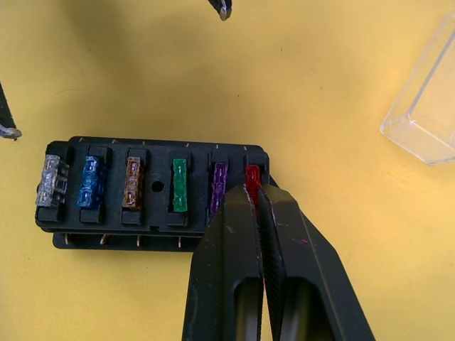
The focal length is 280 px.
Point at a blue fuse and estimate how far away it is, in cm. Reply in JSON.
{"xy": [90, 198], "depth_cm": 10.6}
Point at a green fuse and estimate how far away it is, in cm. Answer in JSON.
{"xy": [179, 163], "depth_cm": 11.3}
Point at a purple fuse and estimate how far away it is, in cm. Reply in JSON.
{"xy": [220, 174], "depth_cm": 11.4}
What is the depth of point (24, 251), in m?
0.13
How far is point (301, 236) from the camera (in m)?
0.07
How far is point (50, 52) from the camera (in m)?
0.14
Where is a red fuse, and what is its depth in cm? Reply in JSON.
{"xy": [252, 170], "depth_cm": 10.5}
